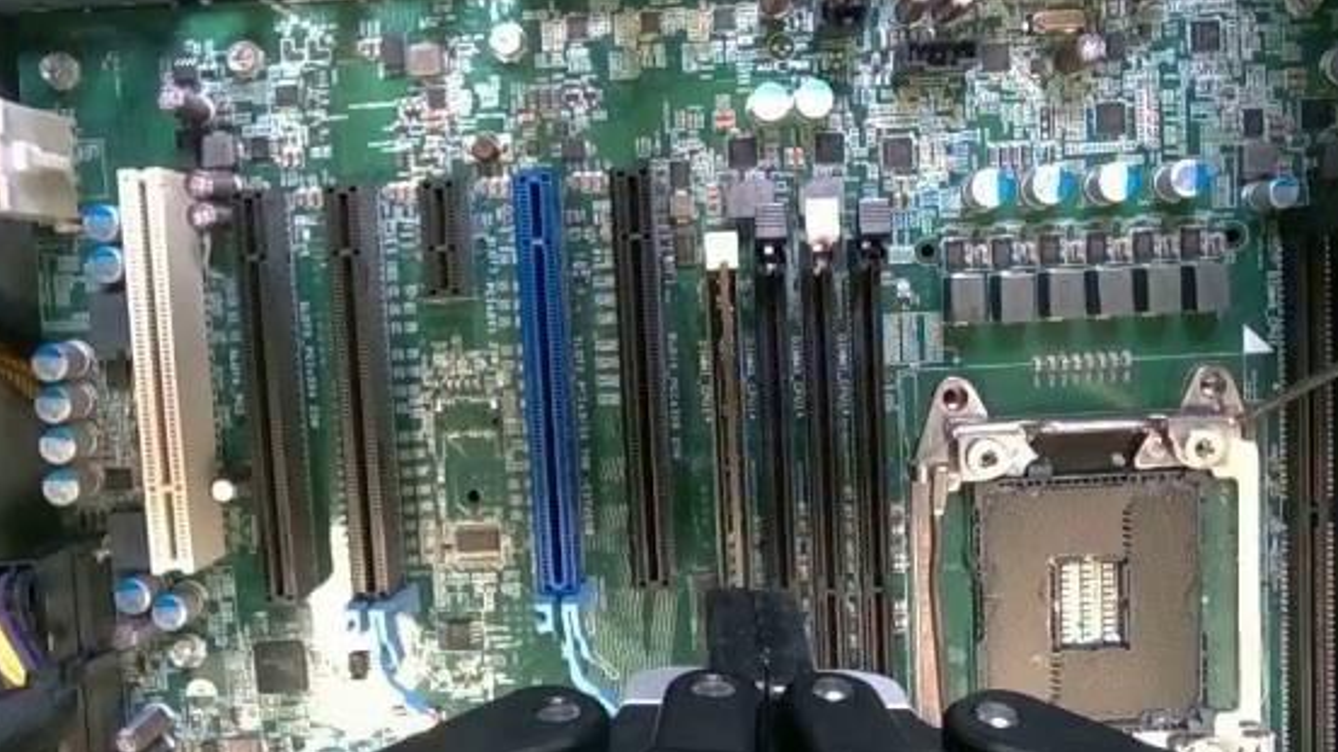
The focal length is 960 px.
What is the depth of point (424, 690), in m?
0.219
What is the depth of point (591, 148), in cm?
21.0
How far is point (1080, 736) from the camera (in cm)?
10.1
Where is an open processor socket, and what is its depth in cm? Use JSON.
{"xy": [1092, 586], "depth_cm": 21.1}
